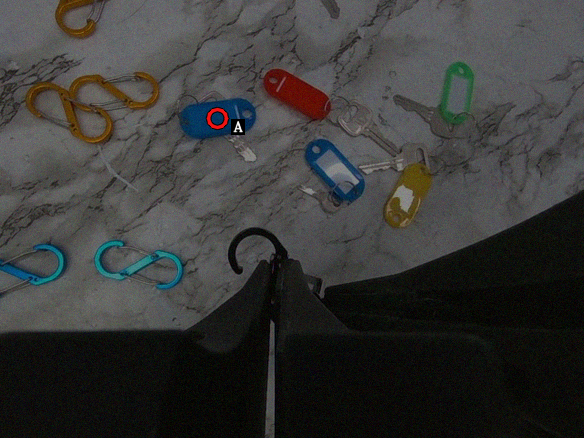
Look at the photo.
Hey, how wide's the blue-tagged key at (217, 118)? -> 22 millimeters
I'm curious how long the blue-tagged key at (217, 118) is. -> 48 millimeters
